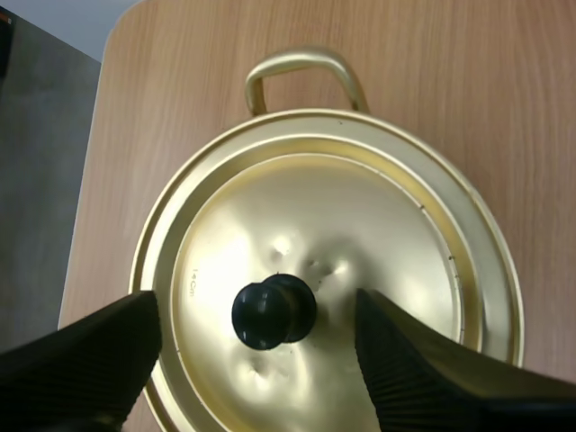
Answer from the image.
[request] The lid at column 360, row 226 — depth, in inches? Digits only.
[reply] 5.8
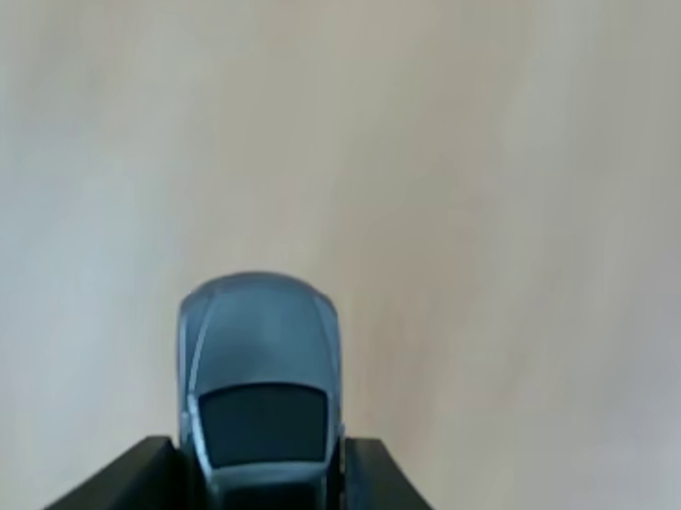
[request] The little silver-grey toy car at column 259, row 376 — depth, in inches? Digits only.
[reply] 4.1
